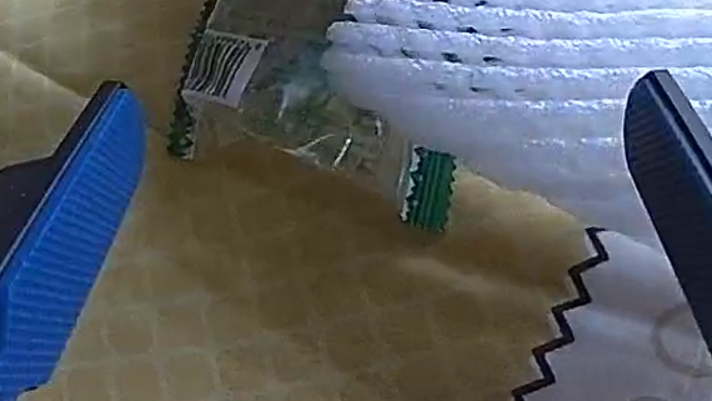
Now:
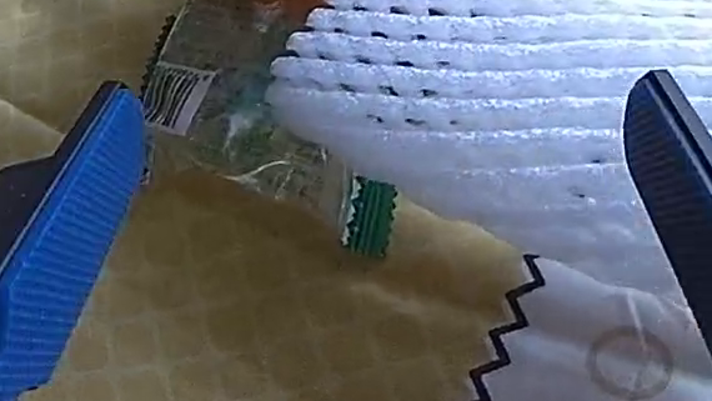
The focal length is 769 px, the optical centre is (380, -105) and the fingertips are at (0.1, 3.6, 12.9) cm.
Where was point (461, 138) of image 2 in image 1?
[529, 107]
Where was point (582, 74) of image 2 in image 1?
[652, 44]
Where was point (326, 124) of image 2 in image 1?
[387, 92]
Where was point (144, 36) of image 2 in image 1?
[187, 6]
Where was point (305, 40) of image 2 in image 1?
[363, 5]
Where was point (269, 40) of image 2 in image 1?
[323, 7]
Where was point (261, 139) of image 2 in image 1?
[317, 109]
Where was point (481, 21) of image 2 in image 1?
out of view
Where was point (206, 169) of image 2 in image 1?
[260, 140]
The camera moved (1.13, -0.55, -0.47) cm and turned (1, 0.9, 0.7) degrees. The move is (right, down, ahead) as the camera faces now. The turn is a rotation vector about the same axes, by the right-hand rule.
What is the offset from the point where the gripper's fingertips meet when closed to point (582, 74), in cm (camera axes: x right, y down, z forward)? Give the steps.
In image 1: (652, 44)
Lens distortion: too large to triangulate
Depth ≈ 13.6 cm
Right of the camera ≈ 3.7 cm
Down from the camera ≈ 3.3 cm
From the fingertips = (right, down, depth) - fingertips = (3.7, 3.3, 13.6) - (0.1, 3.6, 12.9) = (3.6, -0.3, 0.7) cm
Is that point where the fingertips would close? maybe
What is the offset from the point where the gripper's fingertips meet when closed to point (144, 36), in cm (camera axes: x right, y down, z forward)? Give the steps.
In image 1: (187, 6)
Lens distortion: too large to triangulate
Depth ≈ 21.5 cm
Right of the camera ≈ -6.9 cm
Down from the camera ≈ 4.1 cm
From the fingertips = (right, down, depth) - fingertips = (-6.9, 4.1, 21.5) - (0.1, 3.6, 12.9) = (-7.0, 0.5, 8.6) cm
Is that point where the fingertips would close? no
